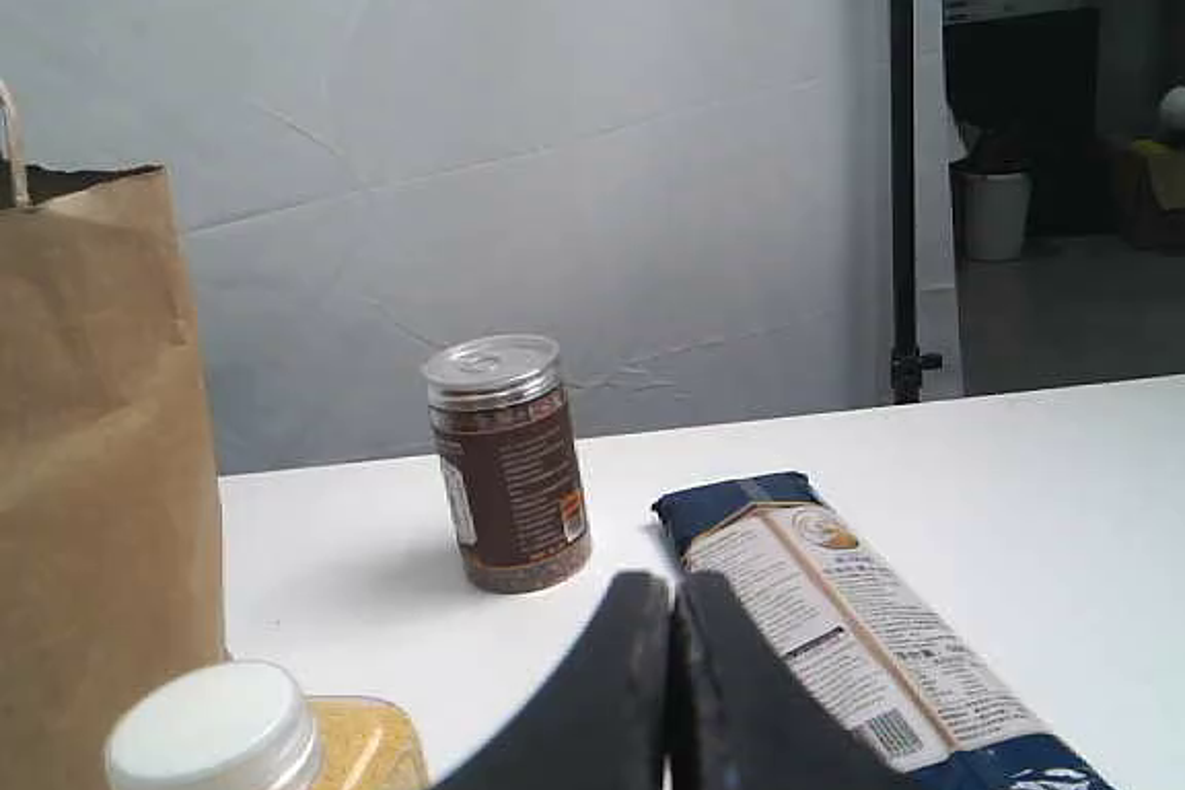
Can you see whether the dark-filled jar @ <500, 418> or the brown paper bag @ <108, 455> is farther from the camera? The dark-filled jar is the farther one.
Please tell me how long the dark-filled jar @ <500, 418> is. around 13.6 cm
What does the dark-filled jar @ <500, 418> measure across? Looks like 6.8 cm.
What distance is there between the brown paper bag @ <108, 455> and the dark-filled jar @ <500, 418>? I get 20.1 cm.
